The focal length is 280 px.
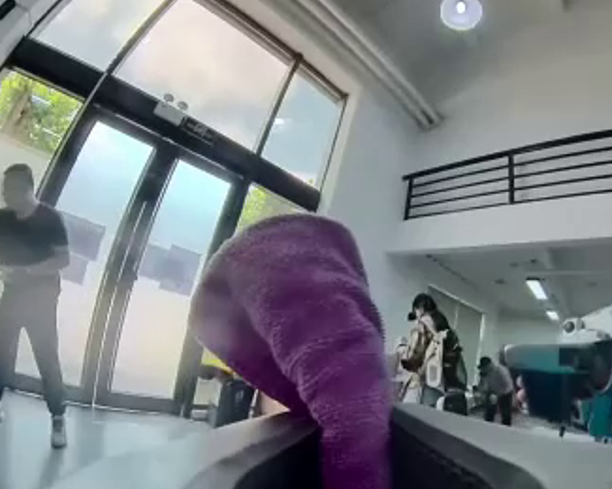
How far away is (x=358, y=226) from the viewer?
11.158 ft

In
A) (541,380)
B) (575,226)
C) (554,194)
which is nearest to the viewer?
(541,380)

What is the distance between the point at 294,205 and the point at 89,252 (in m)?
2.068

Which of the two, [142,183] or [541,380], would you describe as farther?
[142,183]

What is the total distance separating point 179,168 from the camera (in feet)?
8.277

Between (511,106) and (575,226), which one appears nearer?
(575,226)

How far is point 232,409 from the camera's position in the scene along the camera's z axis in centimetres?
224.5

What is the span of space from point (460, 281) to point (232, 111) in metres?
4.722

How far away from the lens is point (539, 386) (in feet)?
0.715

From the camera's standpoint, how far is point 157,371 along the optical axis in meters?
2.252

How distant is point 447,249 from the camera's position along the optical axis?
9.903 ft

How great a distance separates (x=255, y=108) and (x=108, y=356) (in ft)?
9.162

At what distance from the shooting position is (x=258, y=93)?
309.7cm

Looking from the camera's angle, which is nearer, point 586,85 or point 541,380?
point 541,380

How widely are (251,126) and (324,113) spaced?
1151mm

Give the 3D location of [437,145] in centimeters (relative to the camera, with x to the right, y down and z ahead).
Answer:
(191.3, -150.7, 384.9)

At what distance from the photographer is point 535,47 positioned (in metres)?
2.878

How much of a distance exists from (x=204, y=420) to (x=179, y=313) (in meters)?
1.009

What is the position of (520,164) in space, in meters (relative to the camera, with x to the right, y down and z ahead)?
(2.459, -0.990, 2.718)

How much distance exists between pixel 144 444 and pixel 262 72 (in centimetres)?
374.7

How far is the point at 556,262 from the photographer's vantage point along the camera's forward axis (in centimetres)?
279.1

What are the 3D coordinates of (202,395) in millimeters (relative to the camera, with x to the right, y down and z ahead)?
(-983, 1363, 2381)

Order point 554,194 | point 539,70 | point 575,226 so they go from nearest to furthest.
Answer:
point 575,226 → point 554,194 → point 539,70
